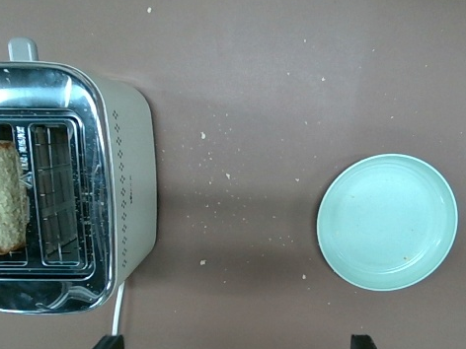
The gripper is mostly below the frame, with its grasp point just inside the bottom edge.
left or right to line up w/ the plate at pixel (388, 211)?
Right!

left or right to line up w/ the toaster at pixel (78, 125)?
Left!

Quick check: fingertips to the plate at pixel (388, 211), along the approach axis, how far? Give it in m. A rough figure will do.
About 0.39 metres along the axis.

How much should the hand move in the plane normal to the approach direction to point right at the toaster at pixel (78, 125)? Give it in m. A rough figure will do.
Move the gripper 0.16 metres to the left and 0.11 metres up.

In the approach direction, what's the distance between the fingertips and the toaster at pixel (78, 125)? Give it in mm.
Roughly 197 millimetres.

